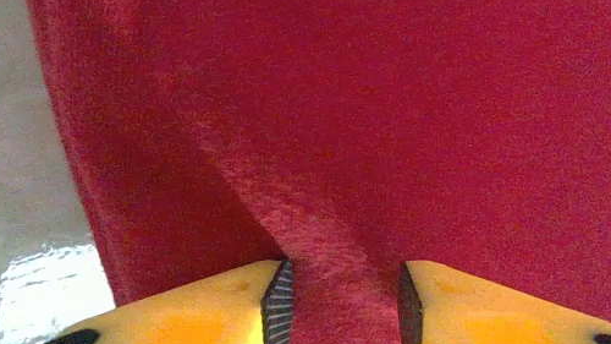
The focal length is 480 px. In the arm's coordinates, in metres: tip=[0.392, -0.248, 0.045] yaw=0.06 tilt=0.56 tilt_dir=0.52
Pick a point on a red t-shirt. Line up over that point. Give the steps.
Red t-shirt: at (351, 43)
Where the gripper would land: (317, 226)
Offset right in the picture ≈ 0.008 m
Offset up in the picture ≈ 0.040 m
Picture right, in the arm's axes = (cos(yaw), sin(yaw)) = (cos(0.06), sin(0.06)) = (0.998, 0.060)
Picture up, in the arm's axes = (-sin(yaw), cos(yaw)) = (-0.060, 0.998)
Move = offset right × picture right + offset up × picture up = 0.008 × (0.998, 0.060) + 0.040 × (-0.060, 0.998) = (0.006, 0.040) m
Goal = tip + move = (0.392, -0.248) + (0.006, 0.040) = (0.398, -0.208) m
Length of the move = √(0.006² + 0.040²) = 0.040 m
Lined up before moving (within 0.02 m)? 0.040 ≥ 0.02, so no
